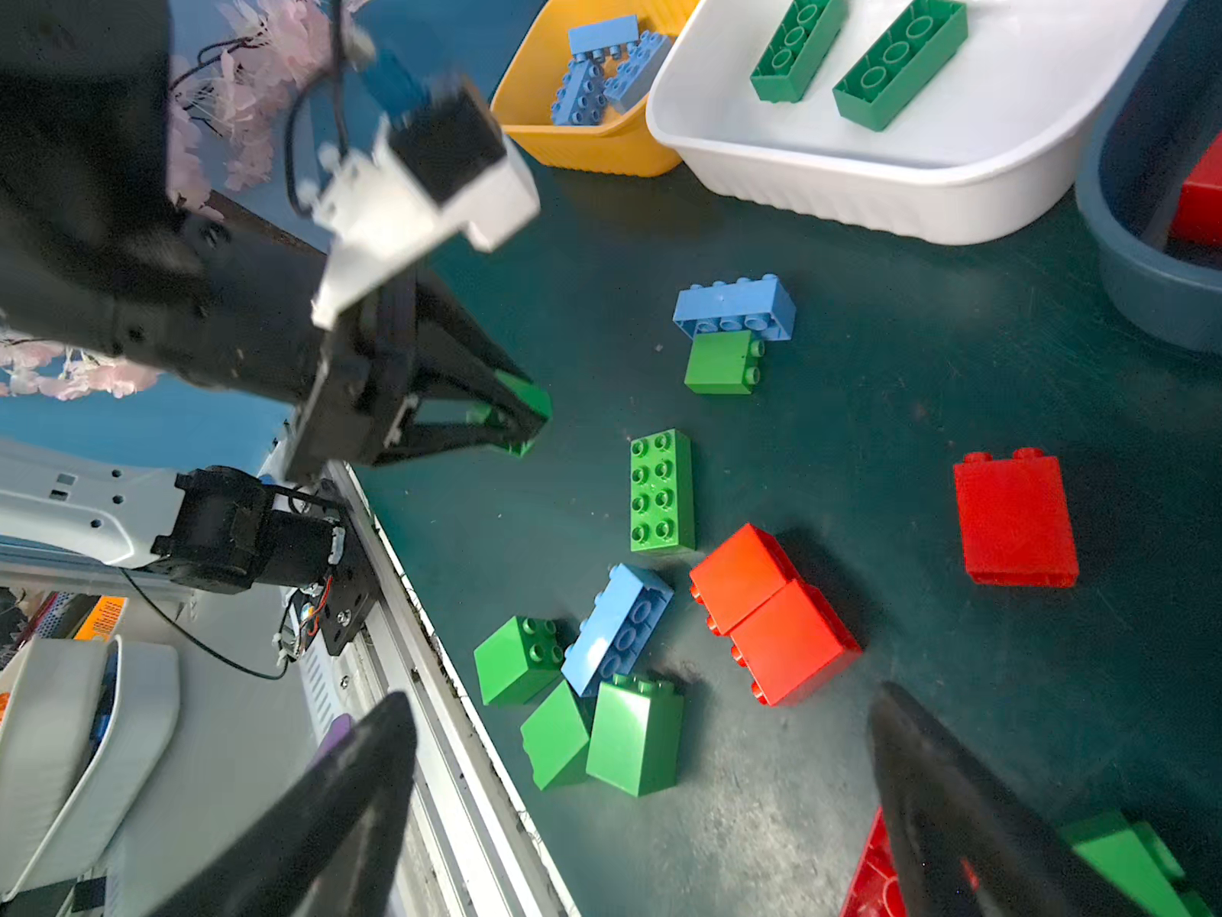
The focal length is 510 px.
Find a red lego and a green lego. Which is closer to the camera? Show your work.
Red lego: pixel (1010, 494), depth ≈ 18.5 cm
Green lego: pixel (638, 708), depth ≈ 24.1 cm
Compare the depths: 18.5 < 24.1
Closer to the camera: red lego
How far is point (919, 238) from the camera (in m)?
0.261
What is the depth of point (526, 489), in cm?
38.4
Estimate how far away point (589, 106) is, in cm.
47.5
